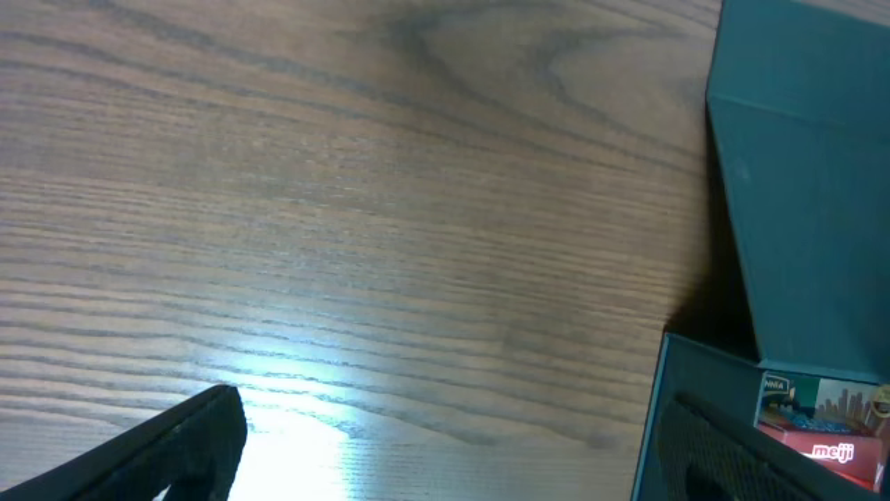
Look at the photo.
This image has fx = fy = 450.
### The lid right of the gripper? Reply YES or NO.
YES

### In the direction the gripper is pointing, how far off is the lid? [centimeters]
About 26.6 centimeters

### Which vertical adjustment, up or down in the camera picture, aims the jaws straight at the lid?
Up

